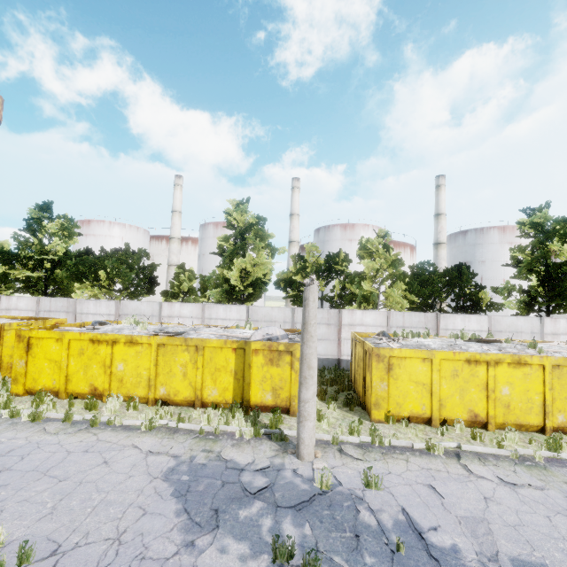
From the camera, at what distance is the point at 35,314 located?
757 inches

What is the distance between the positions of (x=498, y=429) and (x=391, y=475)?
18.3 feet

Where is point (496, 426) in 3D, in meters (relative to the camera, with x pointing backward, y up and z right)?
(-9.80, -4.95, 7.37)

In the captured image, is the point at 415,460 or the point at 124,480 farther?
the point at 415,460

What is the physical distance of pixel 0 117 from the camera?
2240 inches

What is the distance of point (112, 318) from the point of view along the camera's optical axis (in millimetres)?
18641

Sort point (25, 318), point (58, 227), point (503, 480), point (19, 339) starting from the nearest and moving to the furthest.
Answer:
point (503, 480), point (19, 339), point (25, 318), point (58, 227)

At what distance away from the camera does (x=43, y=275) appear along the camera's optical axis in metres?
22.3

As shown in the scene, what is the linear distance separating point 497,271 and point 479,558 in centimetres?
5128

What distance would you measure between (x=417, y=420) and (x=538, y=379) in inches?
168

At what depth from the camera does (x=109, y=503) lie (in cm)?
573

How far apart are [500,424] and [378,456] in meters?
5.27

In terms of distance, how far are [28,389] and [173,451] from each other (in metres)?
8.01

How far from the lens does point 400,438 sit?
27.9 ft

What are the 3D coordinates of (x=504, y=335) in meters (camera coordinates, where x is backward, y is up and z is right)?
(-16.69, -3.05, 13.01)

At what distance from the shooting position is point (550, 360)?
9641 millimetres

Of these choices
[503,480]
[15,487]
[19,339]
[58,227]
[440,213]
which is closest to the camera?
[15,487]

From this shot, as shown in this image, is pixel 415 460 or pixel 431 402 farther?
pixel 431 402

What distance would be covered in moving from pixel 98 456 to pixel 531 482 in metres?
10.8

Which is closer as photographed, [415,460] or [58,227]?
[415,460]

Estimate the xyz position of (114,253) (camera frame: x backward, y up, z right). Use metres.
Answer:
(-23.05, 2.41, -13.72)

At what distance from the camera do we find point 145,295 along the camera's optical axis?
25703mm

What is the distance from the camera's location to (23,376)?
11242mm
